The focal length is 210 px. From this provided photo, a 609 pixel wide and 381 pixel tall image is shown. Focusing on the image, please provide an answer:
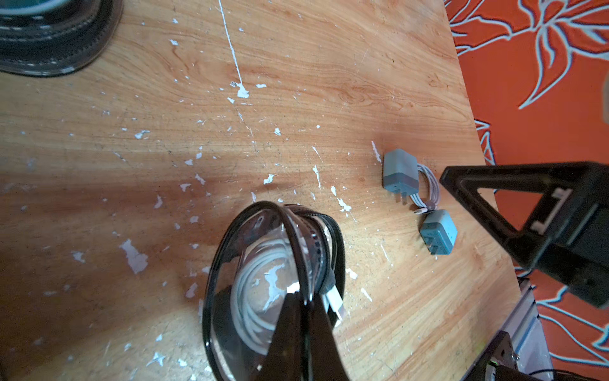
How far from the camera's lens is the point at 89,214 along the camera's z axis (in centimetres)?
12.3

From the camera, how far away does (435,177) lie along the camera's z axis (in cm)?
32.5

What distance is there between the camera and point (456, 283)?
321mm

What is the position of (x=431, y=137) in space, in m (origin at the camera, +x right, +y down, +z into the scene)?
(0.211, -0.074, 0.365)

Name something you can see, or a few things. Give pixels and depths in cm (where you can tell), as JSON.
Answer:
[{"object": "black-rimmed clear oval case", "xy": [263, 280]}, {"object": "teal adapter", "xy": [440, 231], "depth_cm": 27.5}]

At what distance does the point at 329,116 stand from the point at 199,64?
0.134 m

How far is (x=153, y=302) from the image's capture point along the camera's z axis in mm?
130

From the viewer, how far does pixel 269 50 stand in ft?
0.705

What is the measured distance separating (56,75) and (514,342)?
67.5 centimetres

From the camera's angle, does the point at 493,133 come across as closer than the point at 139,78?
No

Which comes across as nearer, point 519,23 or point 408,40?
point 408,40

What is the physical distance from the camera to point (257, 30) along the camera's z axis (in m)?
0.212

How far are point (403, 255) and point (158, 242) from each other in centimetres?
25.7

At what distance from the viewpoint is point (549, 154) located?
459mm

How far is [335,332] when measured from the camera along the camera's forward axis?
0.637 ft

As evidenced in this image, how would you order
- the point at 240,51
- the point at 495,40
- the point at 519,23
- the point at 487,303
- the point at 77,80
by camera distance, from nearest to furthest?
1. the point at 77,80
2. the point at 240,51
3. the point at 487,303
4. the point at 519,23
5. the point at 495,40

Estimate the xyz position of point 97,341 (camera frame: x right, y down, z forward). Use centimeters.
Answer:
(-11.3, 7.9, 11.5)

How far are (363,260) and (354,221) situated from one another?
4.0 cm
